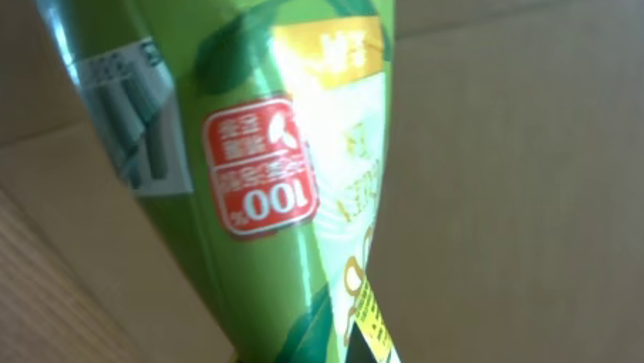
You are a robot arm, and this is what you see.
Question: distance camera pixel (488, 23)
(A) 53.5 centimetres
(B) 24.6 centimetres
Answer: B

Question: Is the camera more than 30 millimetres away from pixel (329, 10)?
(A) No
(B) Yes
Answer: B

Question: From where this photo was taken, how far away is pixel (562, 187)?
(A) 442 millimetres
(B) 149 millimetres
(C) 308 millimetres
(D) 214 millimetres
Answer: C

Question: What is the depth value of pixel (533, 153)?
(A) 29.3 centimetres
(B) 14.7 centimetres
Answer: A

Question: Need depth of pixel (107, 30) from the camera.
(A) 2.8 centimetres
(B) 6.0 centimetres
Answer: B

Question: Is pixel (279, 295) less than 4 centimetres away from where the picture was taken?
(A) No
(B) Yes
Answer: A

